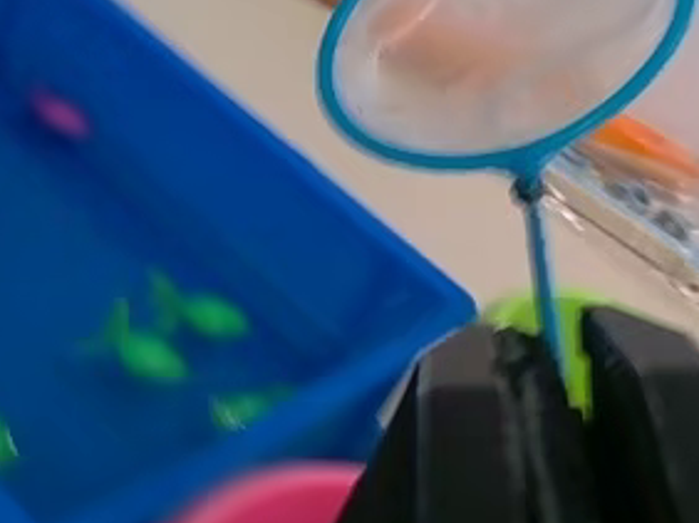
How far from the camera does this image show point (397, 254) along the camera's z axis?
13.50 inches

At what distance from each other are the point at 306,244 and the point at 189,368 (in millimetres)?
63

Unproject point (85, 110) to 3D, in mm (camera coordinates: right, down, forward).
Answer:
(-109, -62, 422)

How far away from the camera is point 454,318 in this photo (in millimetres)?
324

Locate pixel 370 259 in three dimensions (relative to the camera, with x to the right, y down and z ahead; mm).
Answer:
(8, -1, 351)

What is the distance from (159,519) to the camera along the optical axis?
0.228 meters

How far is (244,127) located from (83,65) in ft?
0.288

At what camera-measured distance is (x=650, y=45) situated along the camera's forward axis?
7.29 inches

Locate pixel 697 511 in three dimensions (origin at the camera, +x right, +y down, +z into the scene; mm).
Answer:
(22, 16, 60)

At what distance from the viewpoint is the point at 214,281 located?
1.268ft

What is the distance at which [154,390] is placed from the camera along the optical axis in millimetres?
334

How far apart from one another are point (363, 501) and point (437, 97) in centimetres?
13.1

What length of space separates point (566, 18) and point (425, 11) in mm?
29

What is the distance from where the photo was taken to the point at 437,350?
0.258 feet

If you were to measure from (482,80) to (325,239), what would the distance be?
0.582 ft

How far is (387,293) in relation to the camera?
34.7 cm

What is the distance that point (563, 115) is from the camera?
0.177 metres
